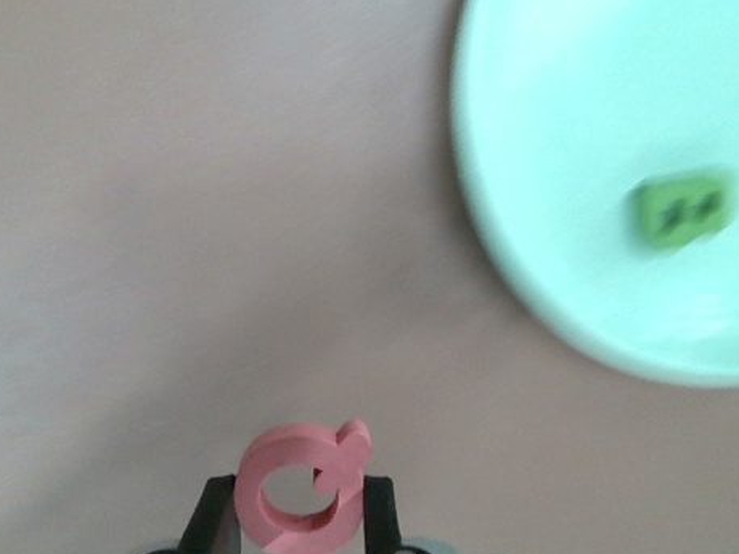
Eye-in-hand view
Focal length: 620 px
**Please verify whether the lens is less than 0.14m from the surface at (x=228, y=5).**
No.

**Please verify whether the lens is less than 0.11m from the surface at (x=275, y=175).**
No.

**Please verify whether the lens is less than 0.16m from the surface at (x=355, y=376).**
No.

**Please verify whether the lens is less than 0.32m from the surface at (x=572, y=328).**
Yes.

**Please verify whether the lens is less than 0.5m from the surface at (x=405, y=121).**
Yes.

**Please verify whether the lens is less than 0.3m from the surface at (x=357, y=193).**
Yes.

